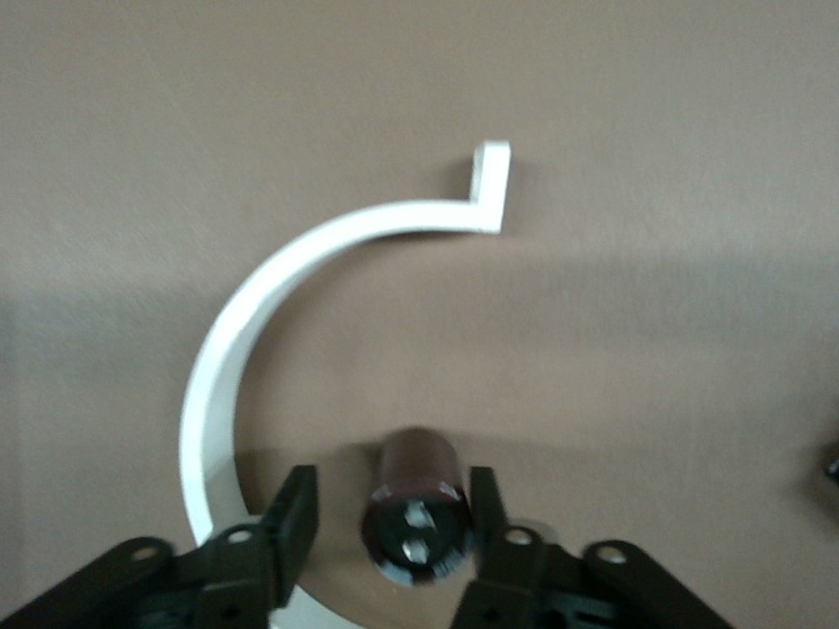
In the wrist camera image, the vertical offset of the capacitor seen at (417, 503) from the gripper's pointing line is 0.018 m up.
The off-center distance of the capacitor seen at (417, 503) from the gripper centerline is 0.009 m to the right.
